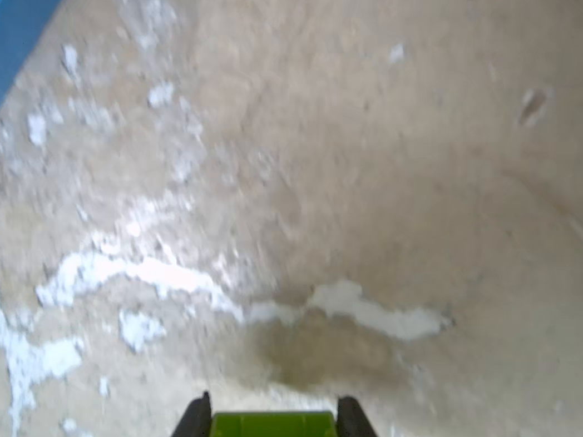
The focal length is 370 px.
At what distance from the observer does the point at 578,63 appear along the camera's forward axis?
0.10 m

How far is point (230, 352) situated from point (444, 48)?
10.3cm

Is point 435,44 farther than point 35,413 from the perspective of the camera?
No

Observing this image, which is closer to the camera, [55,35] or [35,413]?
[55,35]

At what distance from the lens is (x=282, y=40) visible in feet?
0.33

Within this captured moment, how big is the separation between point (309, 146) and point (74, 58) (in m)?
0.07

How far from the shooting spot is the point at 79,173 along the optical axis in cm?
10.9

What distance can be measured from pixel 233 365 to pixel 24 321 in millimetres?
71

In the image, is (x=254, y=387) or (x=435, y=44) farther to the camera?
(x=254, y=387)

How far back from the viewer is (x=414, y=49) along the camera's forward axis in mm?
100

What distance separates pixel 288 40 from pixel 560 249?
93 millimetres

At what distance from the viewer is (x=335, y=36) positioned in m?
0.10

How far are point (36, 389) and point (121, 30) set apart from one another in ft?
0.37

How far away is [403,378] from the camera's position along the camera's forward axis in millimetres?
120

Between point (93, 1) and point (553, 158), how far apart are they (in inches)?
5.15

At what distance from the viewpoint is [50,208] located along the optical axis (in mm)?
111

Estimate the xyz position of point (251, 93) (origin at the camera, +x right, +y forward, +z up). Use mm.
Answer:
(-11, 103, 32)

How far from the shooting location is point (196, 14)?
99mm

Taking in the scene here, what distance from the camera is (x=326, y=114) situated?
10.4 cm

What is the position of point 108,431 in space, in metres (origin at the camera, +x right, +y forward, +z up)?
(-0.064, 0.128, -0.069)

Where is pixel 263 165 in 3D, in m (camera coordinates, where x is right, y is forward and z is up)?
(-0.008, 0.107, 0.014)
